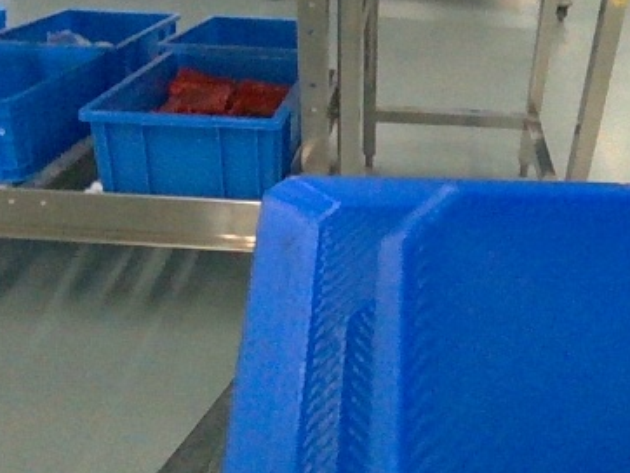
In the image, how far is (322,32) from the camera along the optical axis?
1.187 m

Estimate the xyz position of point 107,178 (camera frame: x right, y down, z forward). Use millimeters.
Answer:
(-368, -107, 1322)

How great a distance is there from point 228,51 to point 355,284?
5.400 ft

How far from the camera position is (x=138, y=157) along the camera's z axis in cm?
129.1

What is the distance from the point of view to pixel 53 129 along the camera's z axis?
1.459 metres

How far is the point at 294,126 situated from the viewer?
1.358 metres

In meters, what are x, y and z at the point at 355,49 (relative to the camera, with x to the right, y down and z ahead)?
(0.076, -0.347, 1.285)

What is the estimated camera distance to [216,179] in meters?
1.292

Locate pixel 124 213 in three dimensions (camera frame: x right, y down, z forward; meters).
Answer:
(-0.336, -0.044, 1.320)

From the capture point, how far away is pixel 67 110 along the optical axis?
59.39 inches

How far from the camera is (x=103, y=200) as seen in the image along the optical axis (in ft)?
4.313

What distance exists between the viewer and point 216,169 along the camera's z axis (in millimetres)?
1282

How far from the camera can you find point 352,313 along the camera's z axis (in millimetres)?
72
